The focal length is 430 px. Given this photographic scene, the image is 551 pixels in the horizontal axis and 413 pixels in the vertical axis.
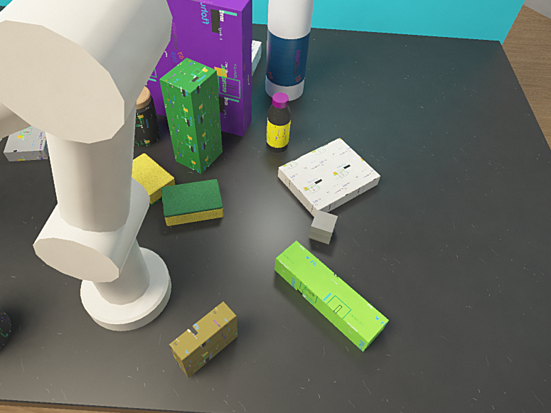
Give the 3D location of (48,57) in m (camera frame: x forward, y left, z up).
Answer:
(0.271, 0.143, 0.093)

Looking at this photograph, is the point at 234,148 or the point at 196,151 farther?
the point at 234,148

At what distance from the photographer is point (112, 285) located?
1.913 ft

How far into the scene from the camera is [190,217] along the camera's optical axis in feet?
2.480

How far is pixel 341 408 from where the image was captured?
1.957ft

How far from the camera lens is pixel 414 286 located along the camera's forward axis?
714 millimetres

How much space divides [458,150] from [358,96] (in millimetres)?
253

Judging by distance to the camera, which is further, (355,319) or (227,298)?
(227,298)

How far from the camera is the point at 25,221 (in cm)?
75.3

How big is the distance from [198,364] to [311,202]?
0.332 meters

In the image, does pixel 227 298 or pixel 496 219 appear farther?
pixel 496 219

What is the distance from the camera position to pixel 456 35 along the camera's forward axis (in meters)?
1.168

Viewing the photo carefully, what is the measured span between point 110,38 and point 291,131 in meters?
0.660

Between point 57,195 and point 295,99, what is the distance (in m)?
0.650

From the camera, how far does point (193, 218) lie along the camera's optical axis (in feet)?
2.494

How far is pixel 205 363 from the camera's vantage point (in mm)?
621

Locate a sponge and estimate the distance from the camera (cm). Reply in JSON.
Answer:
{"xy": [192, 202], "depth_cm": 75.5}

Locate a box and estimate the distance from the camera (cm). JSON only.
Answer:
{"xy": [328, 177], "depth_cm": 81.3}

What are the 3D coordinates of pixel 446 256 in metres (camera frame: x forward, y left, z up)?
(0.752, -0.298, -0.088)
